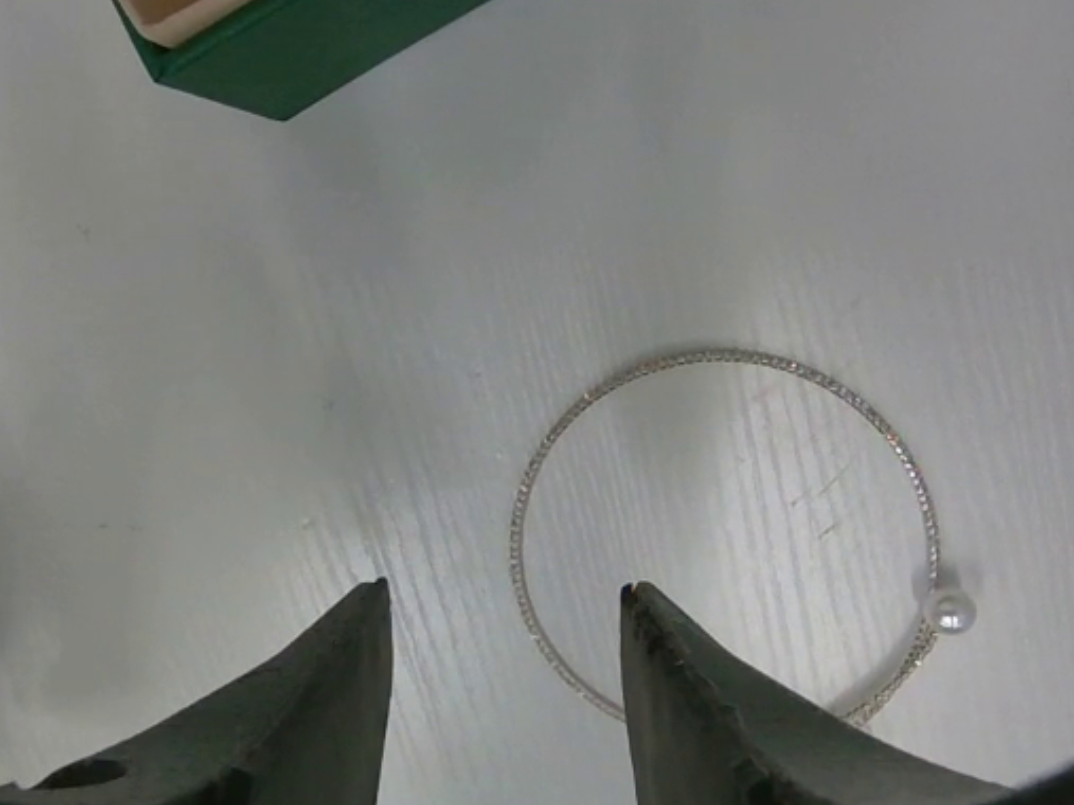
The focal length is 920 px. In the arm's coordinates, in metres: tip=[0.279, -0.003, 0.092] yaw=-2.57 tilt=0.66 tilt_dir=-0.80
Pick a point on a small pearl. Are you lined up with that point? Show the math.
Small pearl: pixel (950, 611)
Where the gripper would land if lowered straight down: (555, 482)
Offset right in the image ≈ 0.097 m
Offset up in the image ≈ -0.028 m
Image right, in the arm's axes = (cos(yaw), sin(yaw)) = (cos(-2.57), sin(-2.57)) = (-0.841, -0.541)
Image up, in the arm's axes = (-sin(yaw), cos(yaw)) = (0.541, -0.841)
Move = offset right × image right + offset up × image up = 0.097 × (-0.841, -0.541) + (-0.028) × (0.541, -0.841) = (-0.097, -0.029) m
Target = tip + move = (0.279, -0.003) + (-0.097, -0.029) = (0.182, -0.032) m
Distance to move = √((-0.097)² + (-0.029)²) = 0.101 m
Lined up (within 0.02 m)? 0.101 ≥ 0.02, so no
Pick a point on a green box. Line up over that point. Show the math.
Green box: pixel (314, 32)
Where the gripper would land if lowered straight down: (555, 482)
Offset right in the image ≈ -0.044 m
Offset up in the image ≈ 0.096 m
Image right, in the arm's axes = (cos(yaw), sin(yaw)) = (cos(-2.57), sin(-2.57)) = (-0.841, -0.541)
Image up, in the arm's axes = (-sin(yaw), cos(yaw)) = (0.541, -0.841)
Move = offset right × image right + offset up × image up = -0.044 × (-0.841, -0.541) + 0.096 × (0.541, -0.841) = (0.089, -0.057) m
Target = tip + move = (0.279, -0.003) + (0.089, -0.057) = (0.368, -0.060) m
Distance to move = √(0.089² + (-0.057)²) = 0.106 m
Lined up before moving (within 0.02 m)? 0.106 ≥ 0.02, so no
